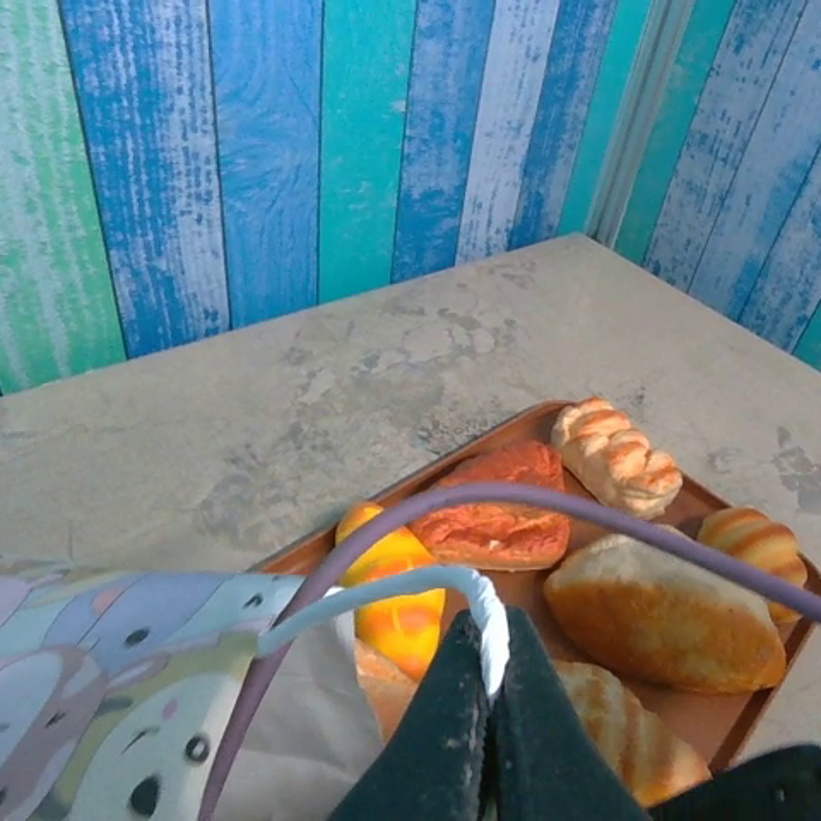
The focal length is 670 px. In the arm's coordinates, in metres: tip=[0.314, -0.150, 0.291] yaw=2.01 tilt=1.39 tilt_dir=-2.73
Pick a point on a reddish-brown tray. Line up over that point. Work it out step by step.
Reddish-brown tray: pixel (715, 722)
Spot straight below the gripper: below the image
Gap right in the image ≈ 0.183 m
Gap up in the image ≈ 0.144 m
Image right, in the arm's axes = (cos(yaw), sin(yaw)) = (cos(2.01), sin(2.01)) = (-0.425, 0.905)
Image up, in the arm's axes = (-sin(yaw), cos(yaw)) = (-0.905, -0.425)
Move = gap right · image right + gap up · image up = 0.183 · (-0.425, 0.905) + 0.144 · (-0.905, -0.425) = (-0.208, 0.104) m
New position = tip + move = (0.314, -0.150) + (-0.208, 0.104) = (0.106, -0.046) m
Length of the move = √((-0.208)² + 0.104²) = 0.233 m
Lined up before the move (within 0.02 m)? 0.233 ≥ 0.02, so no
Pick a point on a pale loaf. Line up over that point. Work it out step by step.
Pale loaf: pixel (647, 614)
Spot straight below the gripper: below the image
Gap right in the image ≈ 0.132 m
Gap up in the image ≈ 0.179 m
Image right, in the arm's axes = (cos(yaw), sin(yaw)) = (cos(2.01), sin(2.01)) = (-0.425, 0.905)
Image up, in the arm's axes = (-sin(yaw), cos(yaw)) = (-0.905, -0.425)
Move = gap right · image right + gap up · image up = 0.132 · (-0.425, 0.905) + 0.179 · (-0.905, -0.425) = (-0.218, 0.043) m
New position = tip + move = (0.314, -0.150) + (-0.218, 0.043) = (0.096, -0.107) m
Length of the move = √((-0.218)² + 0.043²) = 0.222 m
Lined up before the move (within 0.02 m)? 0.222 ≥ 0.02, so no
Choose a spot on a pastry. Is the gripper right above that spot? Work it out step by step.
Pastry: pixel (631, 478)
Spot straight below the gripper: below the image
Gap right in the image ≈ 0.147 m
Gap up in the image ≈ 0.306 m
Image right, in the arm's axes = (cos(yaw), sin(yaw)) = (cos(2.01), sin(2.01)) = (-0.425, 0.905)
Image up, in the arm's axes = (-sin(yaw), cos(yaw)) = (-0.905, -0.425)
Move = gap right · image right + gap up · image up = 0.147 · (-0.425, 0.905) + 0.306 · (-0.905, -0.425) = (-0.339, 0.003) m
New position = tip + move = (0.314, -0.150) + (-0.339, 0.003) = (-0.025, -0.147) m
Length of the move = √((-0.339)² + 0.003²) = 0.339 m
Lined up (within 0.02 m)? 0.339 ≥ 0.02, so no
